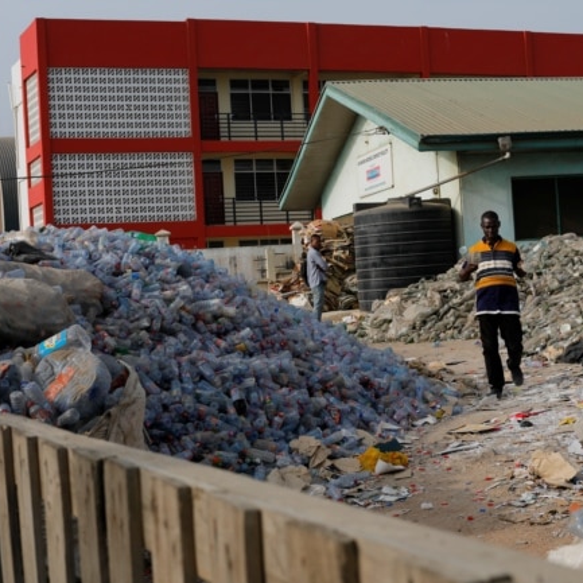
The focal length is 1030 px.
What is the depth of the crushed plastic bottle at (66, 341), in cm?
652.7
